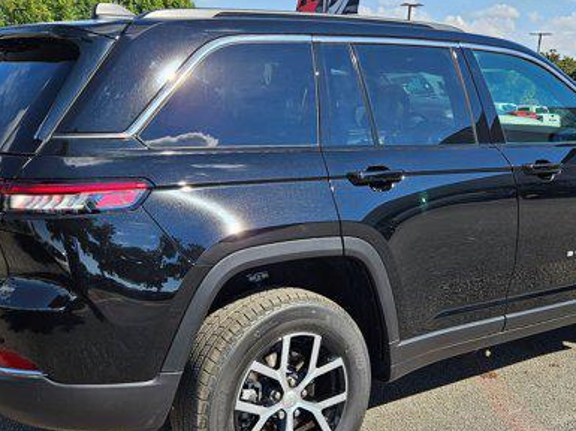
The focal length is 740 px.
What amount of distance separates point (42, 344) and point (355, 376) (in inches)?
47.9

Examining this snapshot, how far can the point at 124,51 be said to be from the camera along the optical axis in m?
2.64

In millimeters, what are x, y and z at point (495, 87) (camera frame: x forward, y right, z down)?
(3610, 1023, -629)

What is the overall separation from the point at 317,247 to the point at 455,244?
775 mm

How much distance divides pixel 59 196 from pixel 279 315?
875mm

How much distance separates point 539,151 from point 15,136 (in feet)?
7.90

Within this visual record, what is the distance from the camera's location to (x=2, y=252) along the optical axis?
8.17 feet

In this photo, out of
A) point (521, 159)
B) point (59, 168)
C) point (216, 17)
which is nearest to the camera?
point (59, 168)

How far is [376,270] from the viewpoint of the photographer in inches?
118

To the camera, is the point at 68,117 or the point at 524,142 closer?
the point at 68,117

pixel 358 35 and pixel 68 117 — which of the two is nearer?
pixel 68 117

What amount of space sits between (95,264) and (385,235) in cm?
117

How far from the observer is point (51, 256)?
94.9 inches

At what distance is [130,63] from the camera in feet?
8.64

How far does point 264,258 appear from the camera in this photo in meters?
2.69

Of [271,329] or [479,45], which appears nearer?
[271,329]

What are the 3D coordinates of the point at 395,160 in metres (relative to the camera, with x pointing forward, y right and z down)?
(3.09, 0.45, -0.23)

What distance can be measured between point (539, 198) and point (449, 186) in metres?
0.61

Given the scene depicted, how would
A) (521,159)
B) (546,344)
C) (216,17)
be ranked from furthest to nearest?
(546,344)
(521,159)
(216,17)

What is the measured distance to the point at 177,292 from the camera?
2535 millimetres

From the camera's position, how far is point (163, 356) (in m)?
2.58

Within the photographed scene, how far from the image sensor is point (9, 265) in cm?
249

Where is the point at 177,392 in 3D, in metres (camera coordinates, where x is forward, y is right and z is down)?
(2.69, -0.40, 0.64)
